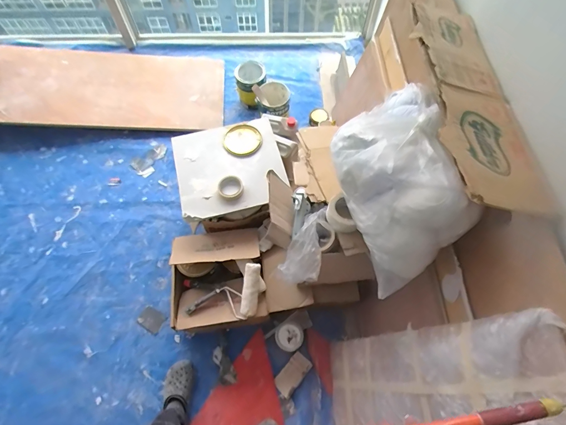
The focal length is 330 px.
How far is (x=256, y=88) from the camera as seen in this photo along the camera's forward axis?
1.60m

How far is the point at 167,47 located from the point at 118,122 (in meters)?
0.62

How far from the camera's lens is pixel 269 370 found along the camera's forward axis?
1.28m

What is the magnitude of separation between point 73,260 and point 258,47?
1.67 meters

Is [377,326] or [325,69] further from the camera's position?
[325,69]

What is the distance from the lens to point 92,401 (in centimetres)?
126.2

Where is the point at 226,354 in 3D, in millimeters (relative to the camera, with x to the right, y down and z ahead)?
(-231, 575, 1320)

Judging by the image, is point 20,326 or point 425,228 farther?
point 20,326

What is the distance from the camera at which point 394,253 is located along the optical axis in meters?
0.82

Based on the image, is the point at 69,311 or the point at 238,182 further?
the point at 69,311

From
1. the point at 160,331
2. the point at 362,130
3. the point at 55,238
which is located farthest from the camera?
the point at 55,238

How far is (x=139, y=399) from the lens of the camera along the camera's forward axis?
1.26 meters

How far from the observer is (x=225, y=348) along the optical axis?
4.348 ft

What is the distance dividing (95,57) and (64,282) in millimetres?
1283

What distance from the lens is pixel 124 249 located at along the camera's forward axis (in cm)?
152.0

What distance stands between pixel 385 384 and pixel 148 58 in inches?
82.19

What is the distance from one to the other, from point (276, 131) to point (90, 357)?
1222 mm

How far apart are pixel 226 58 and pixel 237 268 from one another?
1.46m

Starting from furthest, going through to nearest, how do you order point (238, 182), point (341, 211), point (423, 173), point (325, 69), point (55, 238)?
point (325, 69) → point (55, 238) → point (238, 182) → point (341, 211) → point (423, 173)

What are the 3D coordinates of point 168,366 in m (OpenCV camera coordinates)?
(-0.464, 0.621, 1.316)

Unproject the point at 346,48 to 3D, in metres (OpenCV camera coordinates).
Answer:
(0.408, -1.050, 2.090)

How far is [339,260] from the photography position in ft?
3.18

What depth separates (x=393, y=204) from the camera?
0.78 meters
